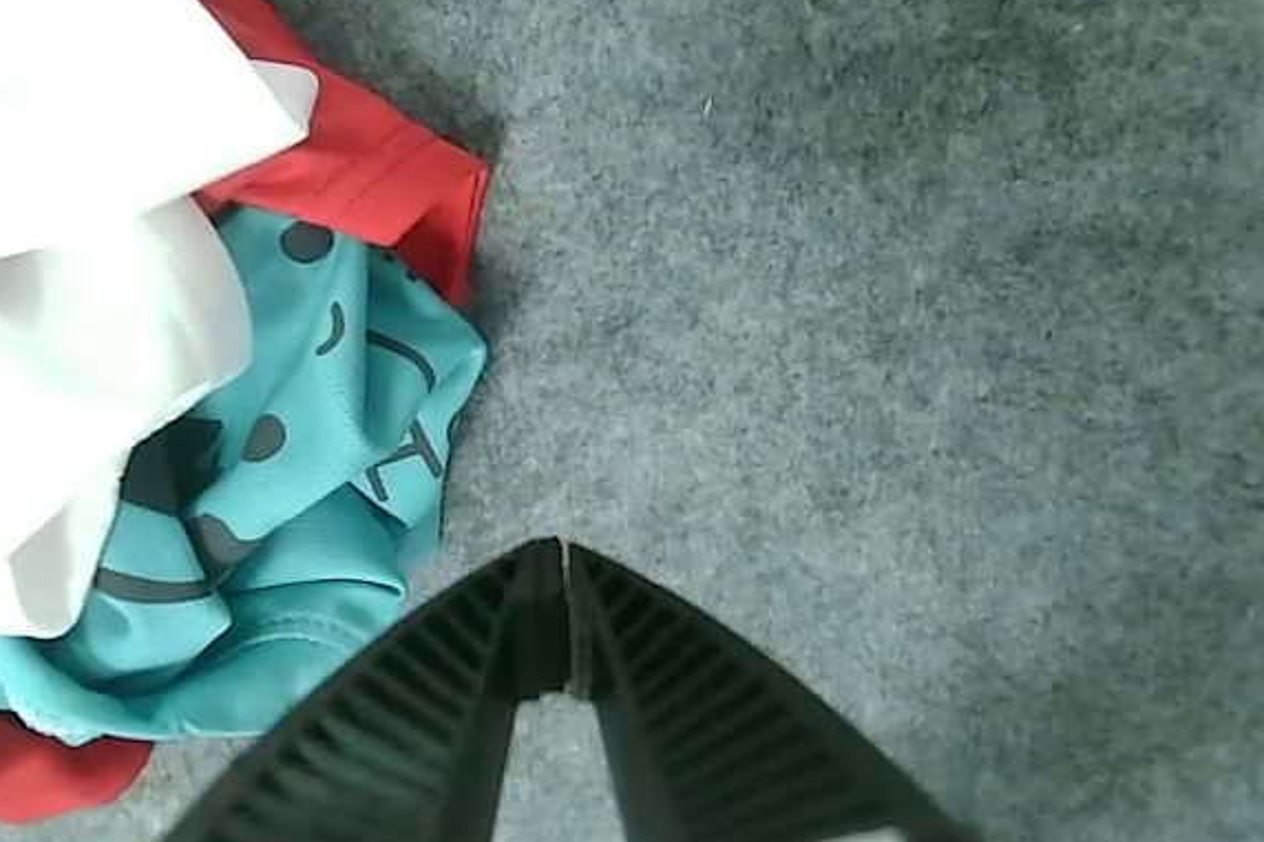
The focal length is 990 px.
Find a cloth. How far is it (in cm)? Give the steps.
Pixel: (277, 516)
Endpoints: (98, 734), (407, 273)
Size in pixels = sqrt((407 - 98)^2 + (734 - 273)^2) = 555 px
Real size ≈ 10.2 cm
Depth = focal length * real size / size in pixels = 990 * 10.2 / 555 = 18.2 cm
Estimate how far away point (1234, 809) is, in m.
0.24
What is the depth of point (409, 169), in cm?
19.0
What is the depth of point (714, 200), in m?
0.22
